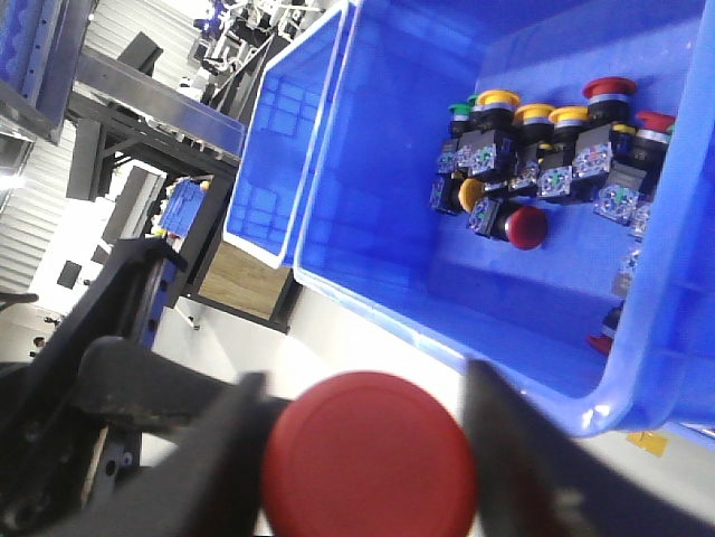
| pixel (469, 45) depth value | 62.5 cm. |
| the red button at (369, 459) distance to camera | 9.3 cm. |
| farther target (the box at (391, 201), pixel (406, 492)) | The box at (391, 201). |
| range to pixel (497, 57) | 61.0 cm. |
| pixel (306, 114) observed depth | 102.5 cm. |
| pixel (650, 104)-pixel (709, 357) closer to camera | Pixel (709, 357). |
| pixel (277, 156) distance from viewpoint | 102.1 cm. |
